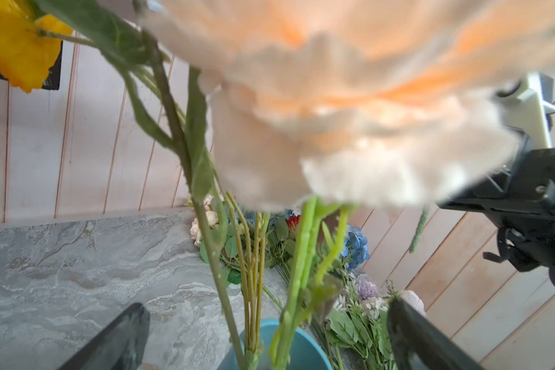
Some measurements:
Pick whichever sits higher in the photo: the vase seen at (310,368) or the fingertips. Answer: the fingertips
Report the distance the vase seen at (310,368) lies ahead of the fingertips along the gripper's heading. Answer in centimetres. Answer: 3.2
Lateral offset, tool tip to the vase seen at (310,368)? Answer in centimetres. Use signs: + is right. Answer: +3.2
